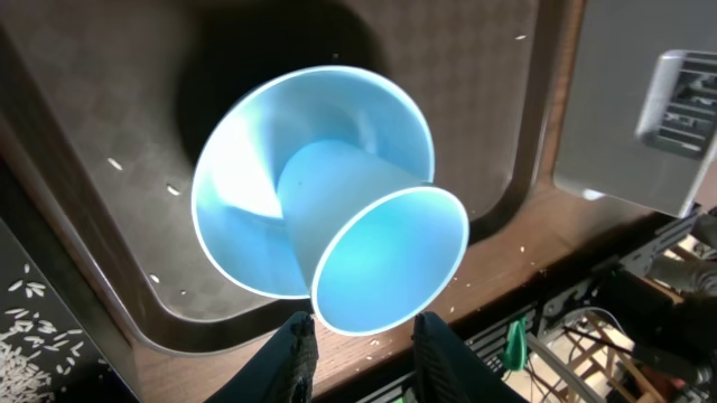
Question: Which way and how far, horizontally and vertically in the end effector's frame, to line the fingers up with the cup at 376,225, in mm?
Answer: right by 9 millimetres; down by 27 millimetres

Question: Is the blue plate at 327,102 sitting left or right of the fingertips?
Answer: left

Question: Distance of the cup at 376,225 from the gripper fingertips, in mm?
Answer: 106 millimetres

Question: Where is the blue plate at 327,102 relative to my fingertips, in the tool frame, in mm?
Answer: left by 17 millimetres; up by 35 millimetres; forward by 125 millimetres

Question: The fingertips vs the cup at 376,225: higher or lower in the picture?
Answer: lower

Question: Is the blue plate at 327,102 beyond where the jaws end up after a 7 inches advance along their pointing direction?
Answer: no

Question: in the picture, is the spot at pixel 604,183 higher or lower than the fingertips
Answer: higher

